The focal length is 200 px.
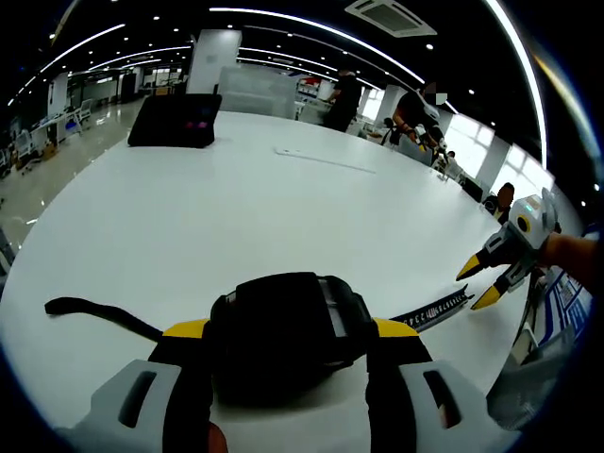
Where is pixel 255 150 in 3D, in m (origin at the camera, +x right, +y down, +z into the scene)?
(-0.100, -0.190, 0.451)

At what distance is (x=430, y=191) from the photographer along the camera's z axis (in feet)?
2.19

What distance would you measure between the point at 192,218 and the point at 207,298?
0.368 ft

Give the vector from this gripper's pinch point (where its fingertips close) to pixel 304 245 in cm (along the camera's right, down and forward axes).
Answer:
(0.6, -3.9, 11.9)

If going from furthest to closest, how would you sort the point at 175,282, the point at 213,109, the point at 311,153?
the point at 311,153, the point at 213,109, the point at 175,282

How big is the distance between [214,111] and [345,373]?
524mm

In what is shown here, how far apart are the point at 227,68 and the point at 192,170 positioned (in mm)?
929

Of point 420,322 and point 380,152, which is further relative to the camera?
point 380,152

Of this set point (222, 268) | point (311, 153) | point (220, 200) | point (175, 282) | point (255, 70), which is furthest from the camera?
point (255, 70)

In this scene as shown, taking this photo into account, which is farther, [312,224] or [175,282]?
[312,224]

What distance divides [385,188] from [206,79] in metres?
4.33

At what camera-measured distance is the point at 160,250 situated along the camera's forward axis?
0.17 meters

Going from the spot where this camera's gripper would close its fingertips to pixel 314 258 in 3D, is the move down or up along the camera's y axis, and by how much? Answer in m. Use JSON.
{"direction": "up", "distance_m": 0.026}

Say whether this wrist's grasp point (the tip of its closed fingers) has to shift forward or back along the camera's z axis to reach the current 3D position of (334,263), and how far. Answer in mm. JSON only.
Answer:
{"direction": "forward", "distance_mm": 108}

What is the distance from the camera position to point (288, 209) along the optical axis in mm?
284

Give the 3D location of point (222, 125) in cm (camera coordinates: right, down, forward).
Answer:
(-25.7, -35.8, 59.3)

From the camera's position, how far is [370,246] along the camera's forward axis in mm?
266

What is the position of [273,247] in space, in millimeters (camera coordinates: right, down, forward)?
(-26, 21, 220)

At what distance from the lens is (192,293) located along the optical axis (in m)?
0.15

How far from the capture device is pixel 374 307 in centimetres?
18.6

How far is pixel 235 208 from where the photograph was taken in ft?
0.84

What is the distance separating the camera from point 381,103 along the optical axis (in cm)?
511.7

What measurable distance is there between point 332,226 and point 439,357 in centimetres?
22.4

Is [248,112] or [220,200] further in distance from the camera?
[248,112]

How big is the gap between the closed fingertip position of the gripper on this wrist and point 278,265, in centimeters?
9.1

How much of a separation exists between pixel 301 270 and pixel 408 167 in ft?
3.14

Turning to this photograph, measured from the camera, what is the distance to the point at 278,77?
0.90m
